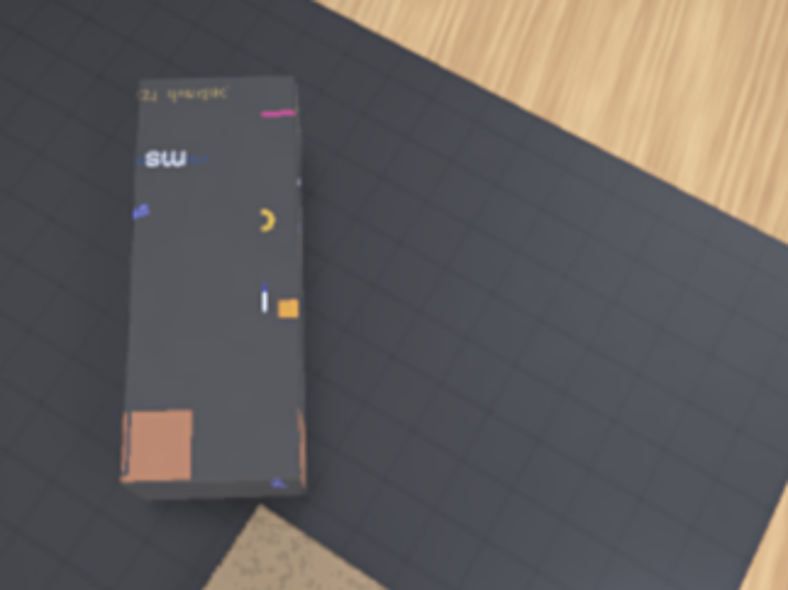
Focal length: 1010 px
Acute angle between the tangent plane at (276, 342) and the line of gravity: 90 deg
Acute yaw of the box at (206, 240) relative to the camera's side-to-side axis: 88 deg
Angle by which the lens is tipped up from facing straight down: 18 deg
